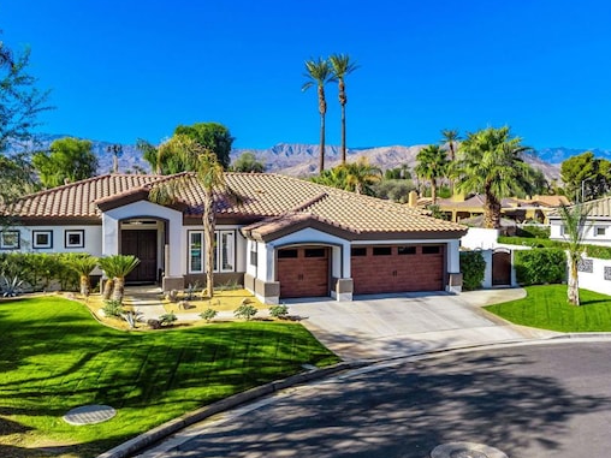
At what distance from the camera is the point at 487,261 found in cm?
2622

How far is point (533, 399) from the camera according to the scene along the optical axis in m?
12.1

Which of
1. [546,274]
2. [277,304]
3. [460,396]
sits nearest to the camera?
[460,396]

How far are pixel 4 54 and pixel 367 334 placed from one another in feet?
44.5

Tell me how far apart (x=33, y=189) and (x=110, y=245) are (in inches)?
455

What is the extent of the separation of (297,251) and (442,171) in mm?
46393

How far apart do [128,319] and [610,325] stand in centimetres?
1695

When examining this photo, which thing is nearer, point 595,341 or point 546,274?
point 595,341

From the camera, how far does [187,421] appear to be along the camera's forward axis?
35.4ft

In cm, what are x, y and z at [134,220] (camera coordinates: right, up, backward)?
(-740, 37, -2356)

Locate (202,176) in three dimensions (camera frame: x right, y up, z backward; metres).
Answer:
(-4.08, 2.10, -21.62)

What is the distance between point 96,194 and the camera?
2566cm

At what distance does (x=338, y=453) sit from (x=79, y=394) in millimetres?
5908

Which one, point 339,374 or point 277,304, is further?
point 277,304

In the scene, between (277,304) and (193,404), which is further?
(277,304)

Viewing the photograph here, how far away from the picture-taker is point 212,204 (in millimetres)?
22292

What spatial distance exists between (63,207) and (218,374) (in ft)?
46.7

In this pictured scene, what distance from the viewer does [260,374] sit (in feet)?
44.4

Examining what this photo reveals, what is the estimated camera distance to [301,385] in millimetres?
13375

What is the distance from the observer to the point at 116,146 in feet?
194

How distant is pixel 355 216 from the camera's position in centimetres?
2481

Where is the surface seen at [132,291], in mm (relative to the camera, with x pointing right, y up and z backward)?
(-7441, -2691, -23596)

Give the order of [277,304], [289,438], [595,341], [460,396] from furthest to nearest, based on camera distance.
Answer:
1. [277,304]
2. [595,341]
3. [460,396]
4. [289,438]
